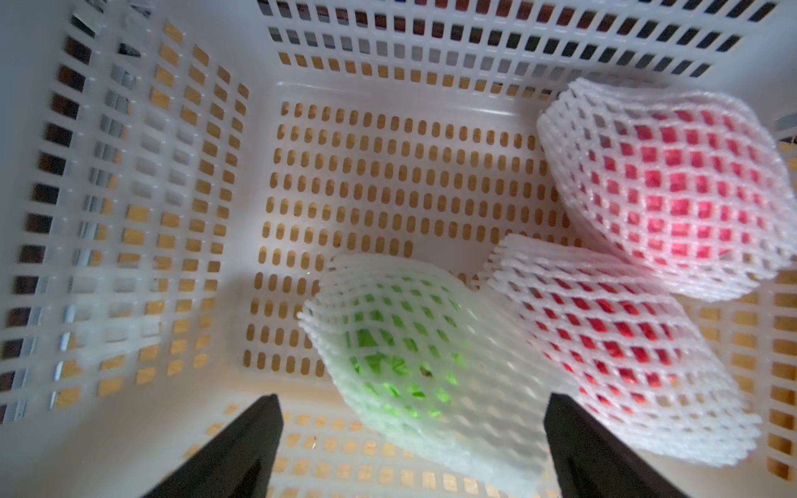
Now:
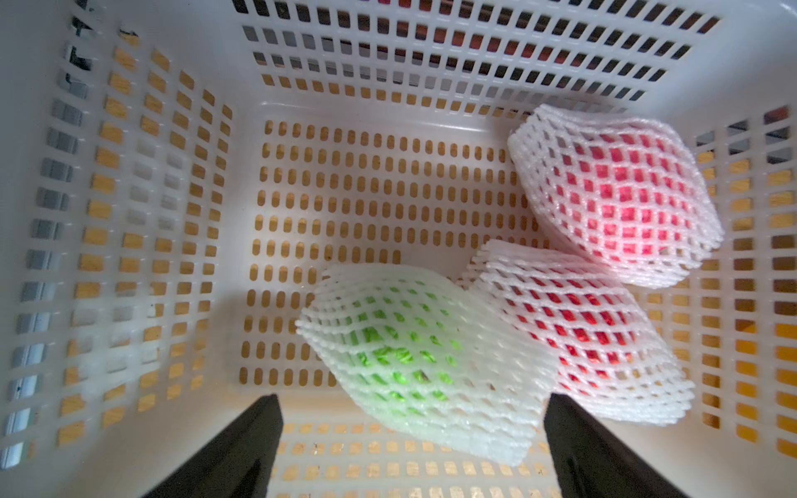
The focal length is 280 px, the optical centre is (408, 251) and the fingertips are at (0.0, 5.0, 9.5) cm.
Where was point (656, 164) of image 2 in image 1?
[721, 146]
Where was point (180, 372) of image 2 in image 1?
[182, 348]
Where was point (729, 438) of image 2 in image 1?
out of view
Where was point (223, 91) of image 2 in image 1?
[239, 69]
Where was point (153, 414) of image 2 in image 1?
[152, 388]
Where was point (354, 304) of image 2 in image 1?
[353, 302]
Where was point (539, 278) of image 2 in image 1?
[564, 280]
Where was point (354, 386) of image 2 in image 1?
[347, 392]
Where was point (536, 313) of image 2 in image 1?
[559, 321]
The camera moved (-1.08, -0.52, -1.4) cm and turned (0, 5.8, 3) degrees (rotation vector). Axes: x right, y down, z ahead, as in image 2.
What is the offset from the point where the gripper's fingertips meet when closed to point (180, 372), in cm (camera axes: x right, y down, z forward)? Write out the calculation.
In image 1: (182, 348)
Lens distortion: small
Corrected for the turn = (182, 348) rotated by (0, -5.8, -3) degrees = (137, 371)
Disparity in x = 137 - 180 = -43 px
Pixels from centre = 137 - 408 = -271 px
Depth = (focal length * move right - pixels from centre * move ahead) / disparity = (280 * (-1.08) - (-271) * (-1.4)) / (-43) = (-302.4 - 379.4) / (-43) = -681.8 / (-43) = 15.9 cm
Right of the camera ~ -13.0 cm
Down from the camera ~ 6.4 cm
From the fingertips = (right, down, depth) - fingertips = (-13.0, 6.4, 15.9) - (0.0, 5.0, 9.5) = (-13.0, 1.4, 6.4) cm
Between the fingers? no
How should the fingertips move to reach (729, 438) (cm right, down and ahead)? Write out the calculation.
In image 1: out of view, so can't triangulate
Depth ~ 14.7 cm
Right of the camera ~ 17.0 cm
Down from the camera ~ 9.2 cm
From the fingertips = (right, down, depth) - fingertips = (17.0, 9.2, 14.7) - (0.0, 5.0, 9.5) = (17.0, 4.2, 5.2) cm
Between the fingers? no
